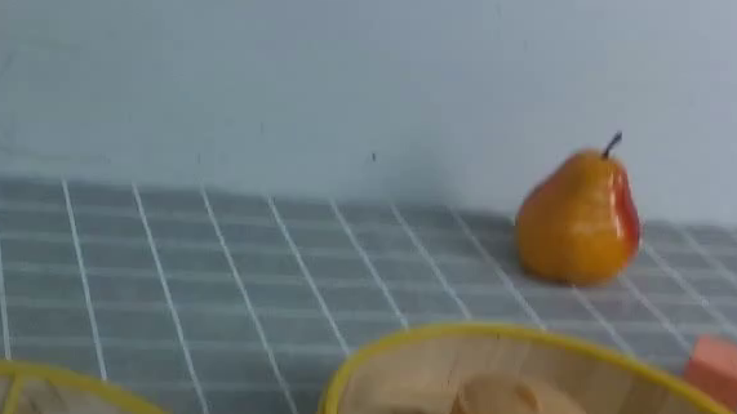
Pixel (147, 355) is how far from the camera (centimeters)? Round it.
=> roughly 61 centimeters
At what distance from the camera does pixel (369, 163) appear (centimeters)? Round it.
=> roughly 86 centimeters
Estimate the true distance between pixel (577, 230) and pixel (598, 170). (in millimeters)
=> roughly 41 millimeters
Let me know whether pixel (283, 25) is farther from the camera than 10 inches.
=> yes
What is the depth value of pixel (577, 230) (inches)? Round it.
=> roughly 31 inches
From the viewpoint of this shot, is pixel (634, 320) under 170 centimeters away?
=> yes
